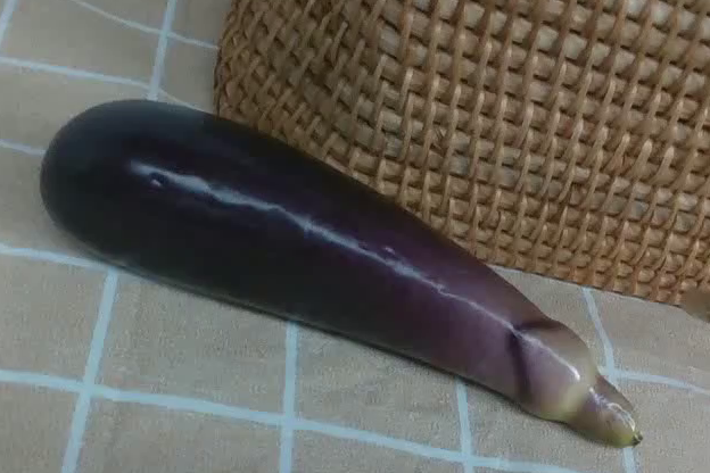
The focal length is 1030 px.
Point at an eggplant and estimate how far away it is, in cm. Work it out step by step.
Location: (313, 254)
Endpoints: (47, 148), (587, 345)
Size in pixels = √((587 - 47)² + (345 - 148)²) = 575 px
Physical size ≈ 14.7 cm
Depth = focal length × physical size / size in pixels = 1030 × 14.7 / 575 = 26.3 cm
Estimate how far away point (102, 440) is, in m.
0.235
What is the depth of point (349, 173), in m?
0.294
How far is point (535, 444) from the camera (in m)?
0.280
